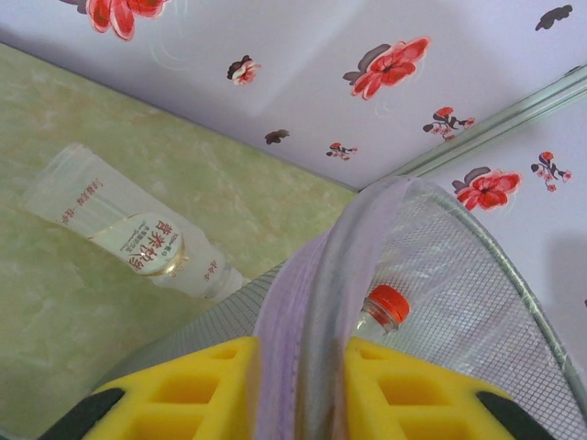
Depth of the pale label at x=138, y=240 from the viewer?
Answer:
Approx. 0.301 metres
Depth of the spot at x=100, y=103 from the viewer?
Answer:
Approx. 0.398 metres
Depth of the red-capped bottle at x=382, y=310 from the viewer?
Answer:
Approx. 0.262 metres
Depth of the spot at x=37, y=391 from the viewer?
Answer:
Approx. 0.260 metres
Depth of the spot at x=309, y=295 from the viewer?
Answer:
Approx. 0.096 metres
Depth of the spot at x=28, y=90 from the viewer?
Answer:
Approx. 0.346 metres
